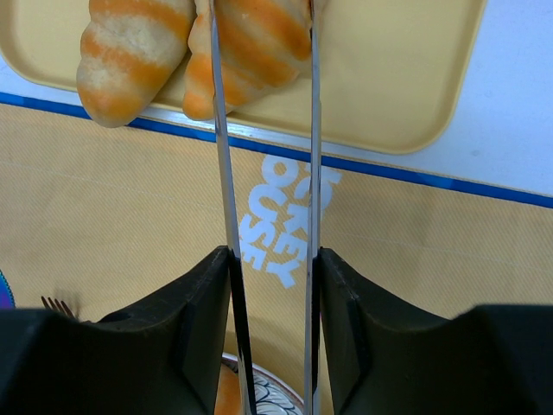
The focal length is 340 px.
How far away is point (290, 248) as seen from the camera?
247mm

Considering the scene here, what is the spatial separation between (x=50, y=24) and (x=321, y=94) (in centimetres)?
18.8

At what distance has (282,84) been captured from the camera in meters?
0.20

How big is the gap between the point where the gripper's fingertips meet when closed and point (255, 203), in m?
0.10

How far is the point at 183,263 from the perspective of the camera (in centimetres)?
25.4

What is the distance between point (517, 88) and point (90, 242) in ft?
1.04

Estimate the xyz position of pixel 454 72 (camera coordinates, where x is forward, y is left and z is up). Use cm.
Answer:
(21.6, -11.6, 8.6)

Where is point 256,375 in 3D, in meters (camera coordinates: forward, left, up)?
(0.249, 0.013, -0.125)

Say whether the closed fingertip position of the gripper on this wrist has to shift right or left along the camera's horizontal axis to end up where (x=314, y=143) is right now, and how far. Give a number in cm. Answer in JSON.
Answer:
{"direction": "right", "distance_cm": 2.8}

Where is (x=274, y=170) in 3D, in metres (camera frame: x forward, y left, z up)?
(0.237, -0.001, 0.024)

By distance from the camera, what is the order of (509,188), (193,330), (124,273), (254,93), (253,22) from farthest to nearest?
(124,273) → (509,188) → (254,93) → (253,22) → (193,330)

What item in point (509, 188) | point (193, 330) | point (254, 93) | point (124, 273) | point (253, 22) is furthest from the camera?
point (124, 273)

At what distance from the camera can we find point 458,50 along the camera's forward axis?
21.4cm

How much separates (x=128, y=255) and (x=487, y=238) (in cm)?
26.1

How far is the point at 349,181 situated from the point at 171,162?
4.93 inches

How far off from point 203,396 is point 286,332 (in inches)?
7.40

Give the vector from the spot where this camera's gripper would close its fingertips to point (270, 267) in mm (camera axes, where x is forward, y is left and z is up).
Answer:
(102, 3, -24)

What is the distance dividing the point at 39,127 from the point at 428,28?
27.3 centimetres

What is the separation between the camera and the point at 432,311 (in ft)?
0.82

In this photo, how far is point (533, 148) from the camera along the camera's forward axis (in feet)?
0.74

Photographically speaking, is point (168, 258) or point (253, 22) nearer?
point (253, 22)

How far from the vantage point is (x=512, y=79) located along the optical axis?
8.56 inches

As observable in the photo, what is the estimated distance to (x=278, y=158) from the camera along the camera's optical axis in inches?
9.26

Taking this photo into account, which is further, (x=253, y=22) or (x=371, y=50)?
(x=371, y=50)

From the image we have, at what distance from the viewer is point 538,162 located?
0.742 ft

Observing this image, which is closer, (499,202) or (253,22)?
(253,22)

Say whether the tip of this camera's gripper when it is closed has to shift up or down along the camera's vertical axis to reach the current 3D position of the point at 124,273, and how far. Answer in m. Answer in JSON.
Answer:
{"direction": "down", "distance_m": 0.031}
